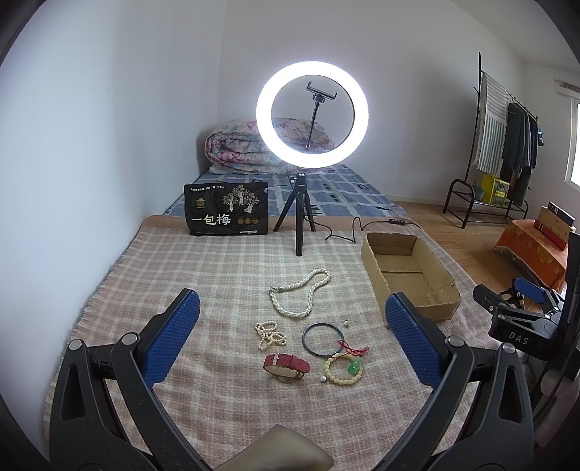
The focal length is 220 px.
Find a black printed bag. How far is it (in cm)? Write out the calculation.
Position in the image: (227, 214)
Opposite edges: (225, 182), (227, 235)
Apparent size = √((227 - 225)² + (235 - 182)²) = 53 px
Actual size ≈ 14.6 cm
Distance from the camera = focal length × actual size / apparent size = 220 × 14.6 / 53 = 60.6 cm
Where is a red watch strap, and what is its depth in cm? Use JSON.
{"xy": [288, 363], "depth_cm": 25.0}
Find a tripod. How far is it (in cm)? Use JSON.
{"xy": [299, 208], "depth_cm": 56.2}
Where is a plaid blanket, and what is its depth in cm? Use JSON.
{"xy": [218, 275], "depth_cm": 46.5}
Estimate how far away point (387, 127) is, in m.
1.62
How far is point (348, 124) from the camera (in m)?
1.61
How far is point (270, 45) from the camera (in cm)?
125.5
